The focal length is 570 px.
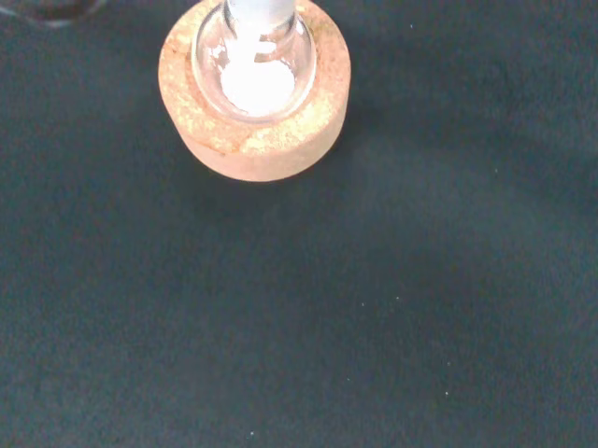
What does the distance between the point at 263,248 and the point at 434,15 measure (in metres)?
0.141

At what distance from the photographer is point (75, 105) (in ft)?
0.859

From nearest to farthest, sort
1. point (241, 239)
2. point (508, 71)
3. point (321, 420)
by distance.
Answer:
point (321, 420) → point (241, 239) → point (508, 71)

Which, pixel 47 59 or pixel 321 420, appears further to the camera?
pixel 47 59

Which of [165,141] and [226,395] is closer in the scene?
[226,395]

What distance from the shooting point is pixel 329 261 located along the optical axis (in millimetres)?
243

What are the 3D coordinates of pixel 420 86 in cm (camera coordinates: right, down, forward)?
(5.5, -6.4, 26.6)

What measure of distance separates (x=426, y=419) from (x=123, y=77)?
20.0 cm

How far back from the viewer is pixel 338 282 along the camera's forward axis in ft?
0.789

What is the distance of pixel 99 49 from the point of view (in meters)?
0.270

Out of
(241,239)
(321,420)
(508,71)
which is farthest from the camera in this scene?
(508,71)

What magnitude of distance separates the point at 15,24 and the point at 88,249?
0.119 m

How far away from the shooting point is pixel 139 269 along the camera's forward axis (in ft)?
0.792

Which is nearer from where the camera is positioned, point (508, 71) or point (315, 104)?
point (315, 104)

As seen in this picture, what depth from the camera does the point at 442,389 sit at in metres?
0.229

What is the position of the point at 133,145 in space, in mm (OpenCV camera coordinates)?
(-75, -36, 257)

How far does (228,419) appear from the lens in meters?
0.225

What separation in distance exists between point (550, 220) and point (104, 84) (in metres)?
0.209

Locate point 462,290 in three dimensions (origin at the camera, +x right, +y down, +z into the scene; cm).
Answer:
(6.7, 2.8, 24.0)

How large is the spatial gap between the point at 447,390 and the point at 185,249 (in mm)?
122

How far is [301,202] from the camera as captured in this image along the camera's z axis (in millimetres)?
250

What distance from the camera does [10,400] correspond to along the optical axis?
22.7 centimetres

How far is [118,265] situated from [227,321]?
0.172ft
